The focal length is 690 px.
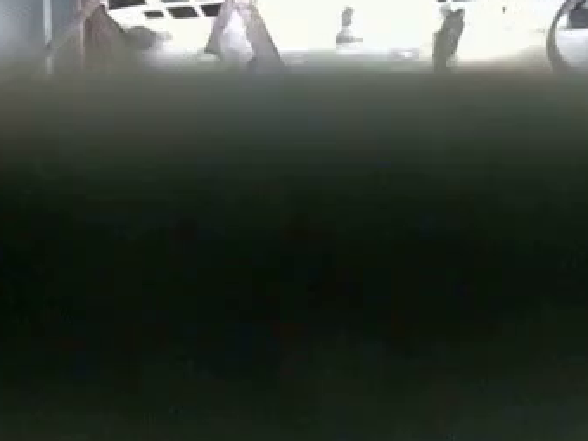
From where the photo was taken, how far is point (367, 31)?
0.627ft

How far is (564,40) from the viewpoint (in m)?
0.28

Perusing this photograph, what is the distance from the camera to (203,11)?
0.946 ft

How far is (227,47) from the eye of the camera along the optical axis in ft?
0.97

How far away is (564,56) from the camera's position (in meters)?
0.27

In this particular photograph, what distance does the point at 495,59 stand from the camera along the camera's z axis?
0.925 ft

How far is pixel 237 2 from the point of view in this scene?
8.43 inches
